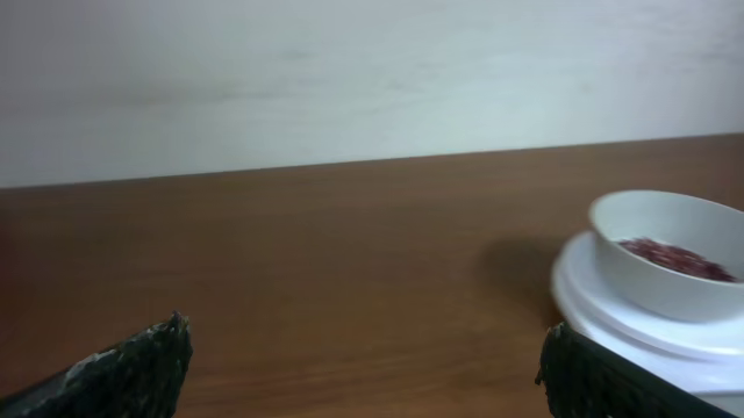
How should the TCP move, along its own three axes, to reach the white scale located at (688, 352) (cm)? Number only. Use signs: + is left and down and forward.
[-21, 12, 11]
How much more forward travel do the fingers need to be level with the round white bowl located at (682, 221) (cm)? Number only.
21
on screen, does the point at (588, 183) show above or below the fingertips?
Above
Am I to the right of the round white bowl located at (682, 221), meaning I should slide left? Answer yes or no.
No
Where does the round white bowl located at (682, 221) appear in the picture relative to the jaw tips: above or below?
Above
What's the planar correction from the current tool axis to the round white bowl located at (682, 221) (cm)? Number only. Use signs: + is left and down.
[-26, 8]
